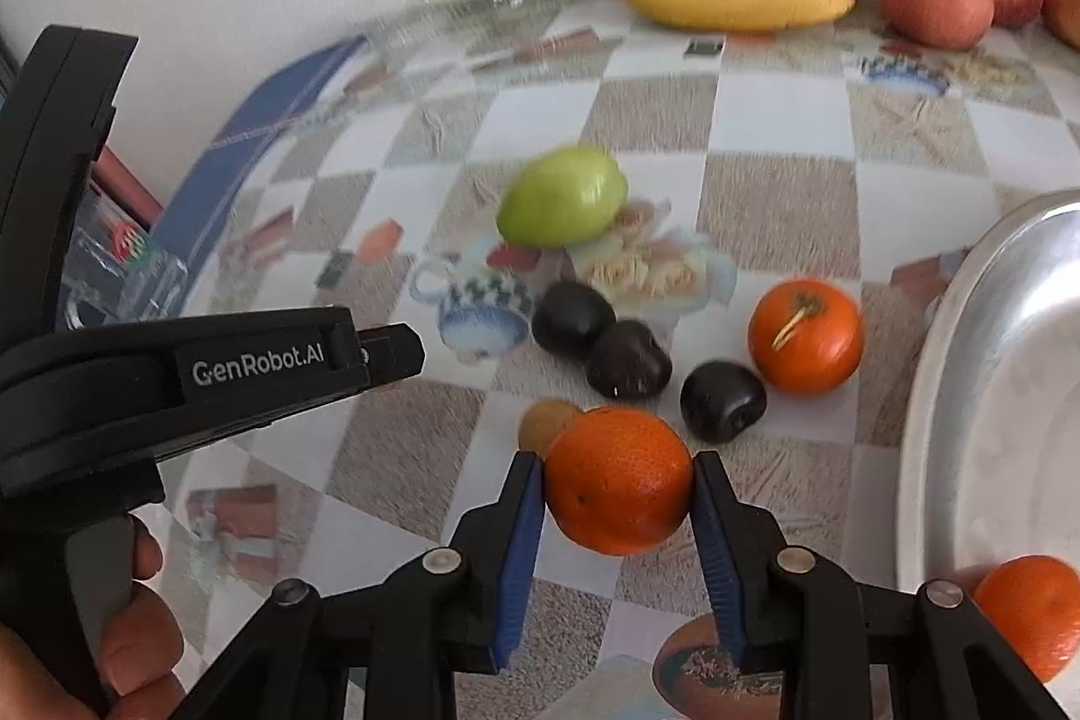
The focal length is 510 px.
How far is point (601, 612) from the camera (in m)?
0.143
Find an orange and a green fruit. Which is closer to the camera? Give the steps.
Orange: pixel (615, 470), depth ≈ 10.9 cm
Green fruit: pixel (565, 194), depth ≈ 18.8 cm
Compare the depths: 10.9 < 18.8
Closer: orange
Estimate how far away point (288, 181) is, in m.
0.318
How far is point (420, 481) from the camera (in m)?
0.181
